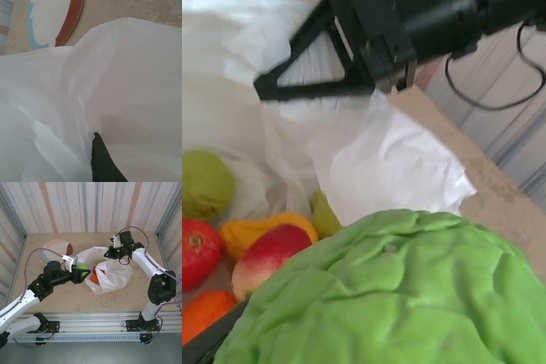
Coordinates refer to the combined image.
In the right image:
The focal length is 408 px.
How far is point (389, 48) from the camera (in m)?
0.22
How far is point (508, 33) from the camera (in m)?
0.70
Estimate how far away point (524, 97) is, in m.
0.72
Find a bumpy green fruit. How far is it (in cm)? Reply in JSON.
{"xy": [407, 330], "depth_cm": 6.2}
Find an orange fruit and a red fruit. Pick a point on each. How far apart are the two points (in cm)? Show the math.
Orange fruit: at (197, 318), depth ≈ 28.7 cm
Red fruit: at (188, 252), depth ≈ 30.5 cm
Offset across the image ≈ 4.6 cm
Depth offset = 30.5 - 28.7 = 1.8 cm
Distance = √(offset across the image² + depth offset²) = √(4.6² + 1.8²) = 4.9 cm
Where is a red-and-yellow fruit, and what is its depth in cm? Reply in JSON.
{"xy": [270, 256], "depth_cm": 30.0}
